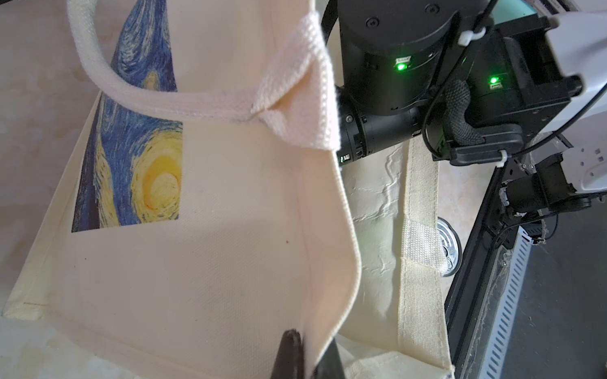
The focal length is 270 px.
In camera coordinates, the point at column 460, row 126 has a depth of 0.18 m.
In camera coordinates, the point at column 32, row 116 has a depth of 0.31 m.
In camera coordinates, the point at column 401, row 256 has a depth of 0.26 m.
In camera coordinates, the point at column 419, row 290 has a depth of 0.25 m.
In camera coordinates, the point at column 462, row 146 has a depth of 0.19 m.
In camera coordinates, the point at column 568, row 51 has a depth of 0.17 m.
